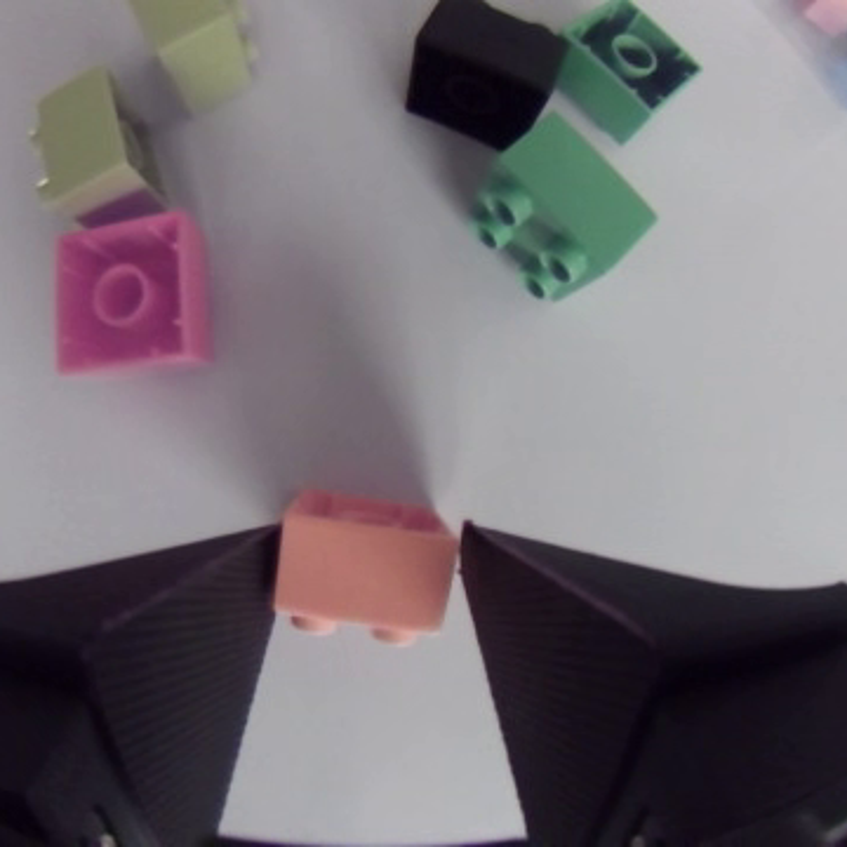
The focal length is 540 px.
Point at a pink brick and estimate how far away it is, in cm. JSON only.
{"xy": [368, 549], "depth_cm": 9.3}
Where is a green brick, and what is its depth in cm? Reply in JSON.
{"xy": [561, 212], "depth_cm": 9.6}
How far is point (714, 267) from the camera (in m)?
0.13
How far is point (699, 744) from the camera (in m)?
0.03
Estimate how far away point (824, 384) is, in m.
0.13
